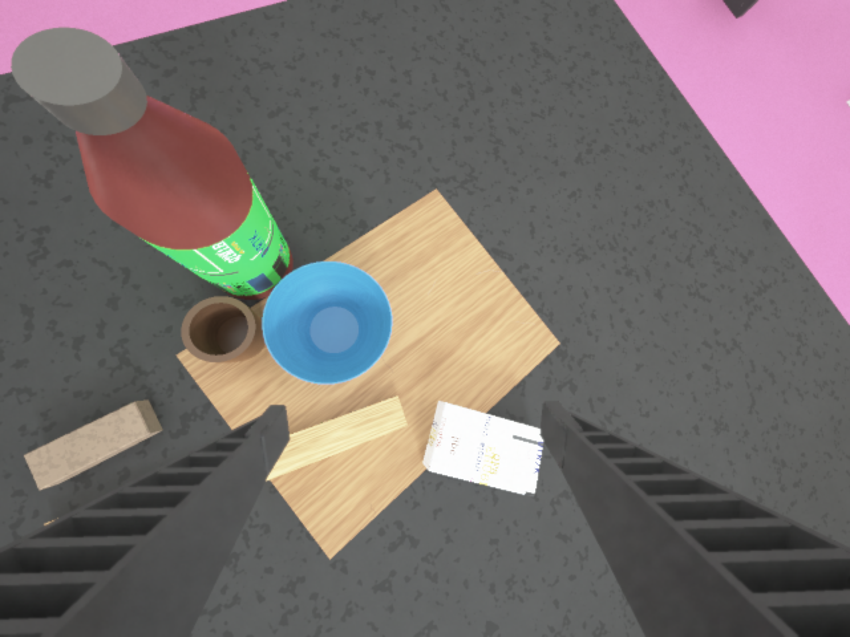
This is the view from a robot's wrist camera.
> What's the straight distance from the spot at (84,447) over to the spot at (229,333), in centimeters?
11.4 centimetres.
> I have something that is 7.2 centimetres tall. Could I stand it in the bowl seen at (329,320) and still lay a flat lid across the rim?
Nope.
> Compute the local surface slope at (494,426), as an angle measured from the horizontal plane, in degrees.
0 degrees.
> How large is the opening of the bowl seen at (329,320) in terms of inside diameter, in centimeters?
9.0 centimetres.
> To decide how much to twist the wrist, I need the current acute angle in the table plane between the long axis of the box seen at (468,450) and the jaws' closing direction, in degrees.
16 degrees.
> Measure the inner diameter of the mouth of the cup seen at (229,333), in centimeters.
3.8 centimetres.
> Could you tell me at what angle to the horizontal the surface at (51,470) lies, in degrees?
0 degrees.
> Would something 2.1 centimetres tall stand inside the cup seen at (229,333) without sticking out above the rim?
Yep.
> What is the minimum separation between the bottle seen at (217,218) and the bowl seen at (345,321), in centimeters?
1.3 centimetres.
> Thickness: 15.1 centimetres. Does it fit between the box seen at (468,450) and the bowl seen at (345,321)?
Nope.
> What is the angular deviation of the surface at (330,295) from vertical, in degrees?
37 degrees.
